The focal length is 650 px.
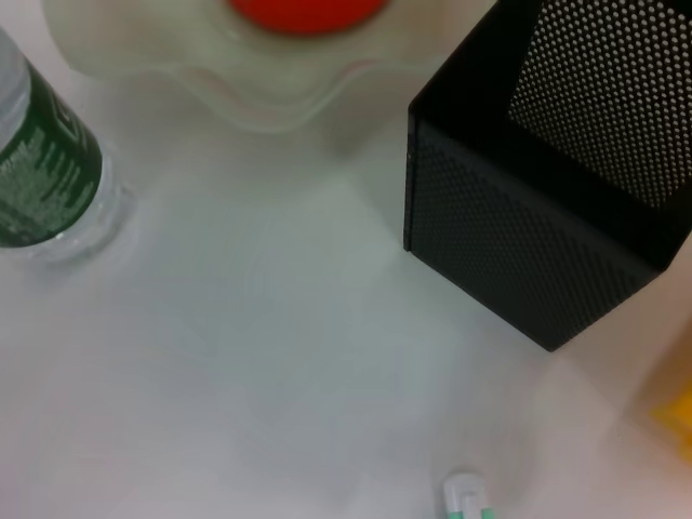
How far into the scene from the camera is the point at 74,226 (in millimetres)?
249

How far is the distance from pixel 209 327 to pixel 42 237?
2.72 inches

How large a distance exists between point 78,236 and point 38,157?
50mm

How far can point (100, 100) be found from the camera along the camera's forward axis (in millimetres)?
298

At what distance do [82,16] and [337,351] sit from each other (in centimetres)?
16.4

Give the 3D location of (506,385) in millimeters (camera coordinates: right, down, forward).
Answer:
(58, 47, 248)

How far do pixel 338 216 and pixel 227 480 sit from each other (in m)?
0.11

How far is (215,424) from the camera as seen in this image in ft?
0.82

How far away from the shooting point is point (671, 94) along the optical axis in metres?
0.20

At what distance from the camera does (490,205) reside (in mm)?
178

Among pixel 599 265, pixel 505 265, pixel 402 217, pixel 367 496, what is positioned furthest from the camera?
pixel 402 217

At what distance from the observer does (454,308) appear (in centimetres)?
25.9

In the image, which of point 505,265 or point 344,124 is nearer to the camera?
point 505,265

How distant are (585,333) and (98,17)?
22.8 centimetres

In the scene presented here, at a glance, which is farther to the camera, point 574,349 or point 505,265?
point 574,349

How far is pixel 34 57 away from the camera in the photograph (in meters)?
0.31

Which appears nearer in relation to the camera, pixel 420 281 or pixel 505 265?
pixel 505 265

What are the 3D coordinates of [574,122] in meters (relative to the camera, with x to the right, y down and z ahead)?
(0.081, -0.051, 0.241)

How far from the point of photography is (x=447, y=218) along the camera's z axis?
0.21m

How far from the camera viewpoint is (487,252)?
208 mm

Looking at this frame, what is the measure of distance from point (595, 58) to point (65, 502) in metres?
0.24

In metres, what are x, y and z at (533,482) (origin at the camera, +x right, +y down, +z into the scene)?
(0.065, 0.080, 0.237)

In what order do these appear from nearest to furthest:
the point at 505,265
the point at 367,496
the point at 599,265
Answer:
the point at 599,265
the point at 505,265
the point at 367,496
